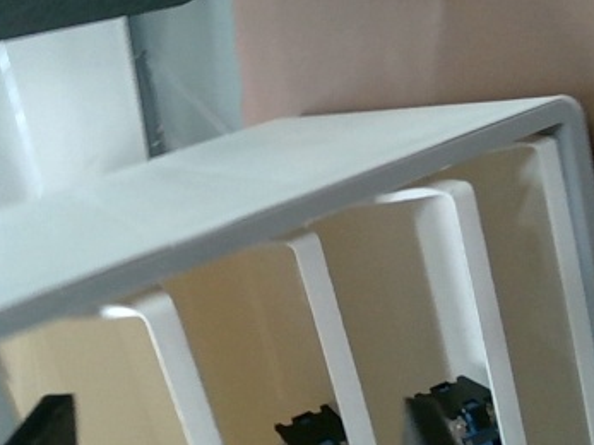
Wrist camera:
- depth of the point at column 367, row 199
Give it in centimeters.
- 27.8 cm.
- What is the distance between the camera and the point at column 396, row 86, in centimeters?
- 47.0 cm.
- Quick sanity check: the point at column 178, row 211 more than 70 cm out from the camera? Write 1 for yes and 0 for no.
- 0
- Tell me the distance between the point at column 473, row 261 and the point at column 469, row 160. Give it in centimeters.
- 5.1 cm.
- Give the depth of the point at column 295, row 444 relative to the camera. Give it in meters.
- 0.317 m.
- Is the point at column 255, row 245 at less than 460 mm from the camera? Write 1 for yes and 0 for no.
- 1
